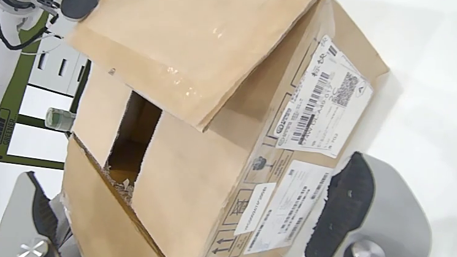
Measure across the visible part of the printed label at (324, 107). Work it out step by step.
Physical size ≈ 8.0 cm
Opposite edges: (302, 150), (349, 61)
Apparent size = √((349 − 302)² + (150 − 61)²) = 101 px
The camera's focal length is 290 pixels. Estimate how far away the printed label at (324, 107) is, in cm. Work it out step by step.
Distance = focal length × physical size ÷ apparent size = 290 × 8.0 ÷ 101 = 23.0 cm
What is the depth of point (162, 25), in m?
0.267
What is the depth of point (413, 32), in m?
0.272
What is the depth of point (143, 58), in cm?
25.9
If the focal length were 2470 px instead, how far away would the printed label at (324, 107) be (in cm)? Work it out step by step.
Distance = focal length × physical size ÷ apparent size = 2470 × 8.0 ÷ 101 = 195.6 cm
